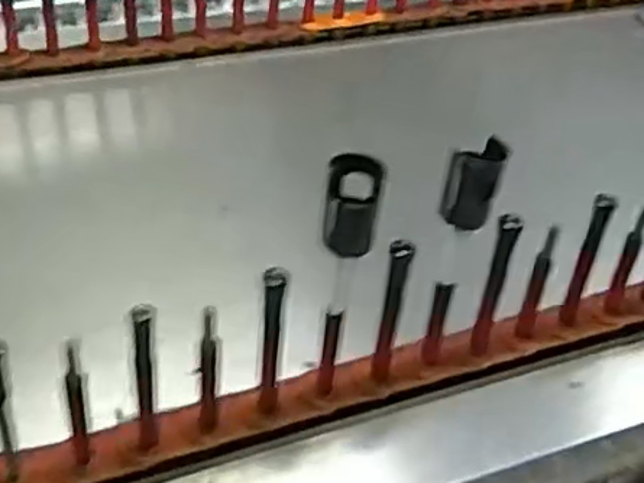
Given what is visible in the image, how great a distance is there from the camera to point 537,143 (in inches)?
58.13

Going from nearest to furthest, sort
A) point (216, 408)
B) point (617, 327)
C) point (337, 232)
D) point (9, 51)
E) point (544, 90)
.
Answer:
point (337, 232), point (216, 408), point (617, 327), point (9, 51), point (544, 90)

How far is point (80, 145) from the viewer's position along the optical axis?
1.233 m

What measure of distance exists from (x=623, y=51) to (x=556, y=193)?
24.9 cm

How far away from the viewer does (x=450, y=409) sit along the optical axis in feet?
2.703

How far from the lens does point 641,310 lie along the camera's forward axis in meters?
0.884

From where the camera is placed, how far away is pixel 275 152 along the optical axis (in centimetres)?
133.3

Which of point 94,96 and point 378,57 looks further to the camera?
point 378,57

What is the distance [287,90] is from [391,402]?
2.193 feet

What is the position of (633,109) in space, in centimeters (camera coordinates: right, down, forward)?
(49.0, -20.8, 137.7)

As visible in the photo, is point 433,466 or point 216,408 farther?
point 433,466

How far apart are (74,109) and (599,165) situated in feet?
2.703

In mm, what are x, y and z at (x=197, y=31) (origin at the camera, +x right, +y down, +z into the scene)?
(-175, -296, 1220)

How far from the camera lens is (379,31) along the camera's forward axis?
1.337 m

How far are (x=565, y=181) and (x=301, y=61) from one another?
49.7 cm

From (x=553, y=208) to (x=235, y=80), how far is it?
1.920 feet

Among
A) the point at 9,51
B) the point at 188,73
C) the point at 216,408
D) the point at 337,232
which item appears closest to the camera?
the point at 337,232

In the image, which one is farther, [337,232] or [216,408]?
[216,408]

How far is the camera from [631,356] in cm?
85.8

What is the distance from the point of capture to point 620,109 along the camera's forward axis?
1.389 m

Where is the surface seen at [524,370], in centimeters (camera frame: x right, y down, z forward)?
(19.2, 12.3, 82.6)

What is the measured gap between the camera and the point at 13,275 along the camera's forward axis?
108.5cm

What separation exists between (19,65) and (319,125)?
1.465 ft
